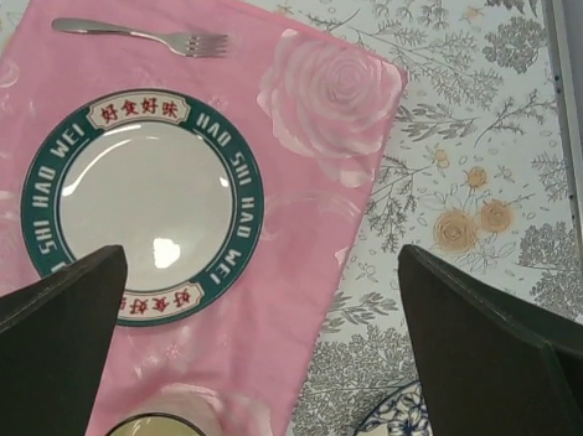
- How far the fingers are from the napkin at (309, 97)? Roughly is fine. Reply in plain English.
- Measured at the fingertips, my distance to the napkin at (309, 97) is 31 cm.
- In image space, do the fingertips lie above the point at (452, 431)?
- Yes.
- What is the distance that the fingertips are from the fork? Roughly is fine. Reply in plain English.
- The Euclidean distance from the gripper fingertips to the fork is 35 cm.
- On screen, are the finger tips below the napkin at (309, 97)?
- Yes.
